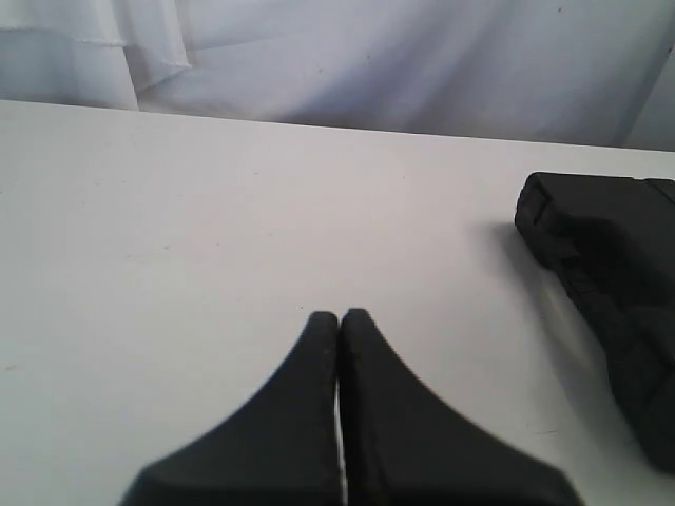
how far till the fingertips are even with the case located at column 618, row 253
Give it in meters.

The case located at column 618, row 253 is 0.262 meters ahead.

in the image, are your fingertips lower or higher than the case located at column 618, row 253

The fingertips are lower in the image.

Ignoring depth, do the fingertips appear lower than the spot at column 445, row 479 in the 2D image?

No.

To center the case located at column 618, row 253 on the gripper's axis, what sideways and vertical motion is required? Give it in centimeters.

It's 21.1 centimeters right and 8.3 centimeters down in the gripper's frame.

